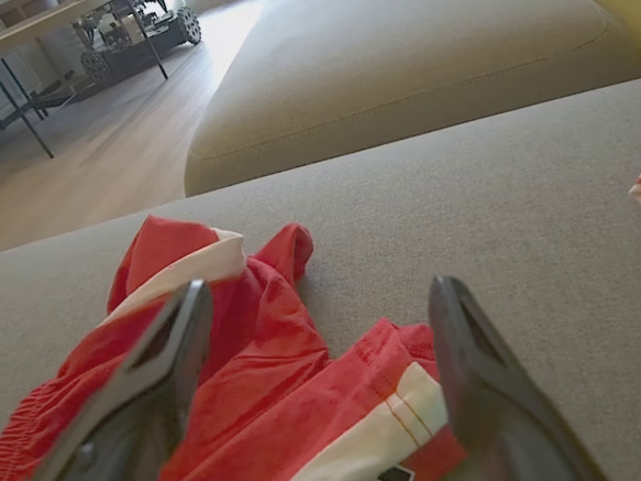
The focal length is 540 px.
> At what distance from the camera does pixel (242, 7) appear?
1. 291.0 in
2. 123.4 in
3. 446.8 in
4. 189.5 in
2.
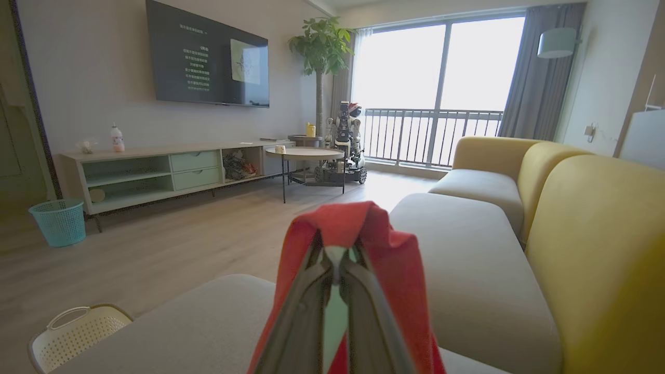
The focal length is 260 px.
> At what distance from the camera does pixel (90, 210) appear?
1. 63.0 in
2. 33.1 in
1.
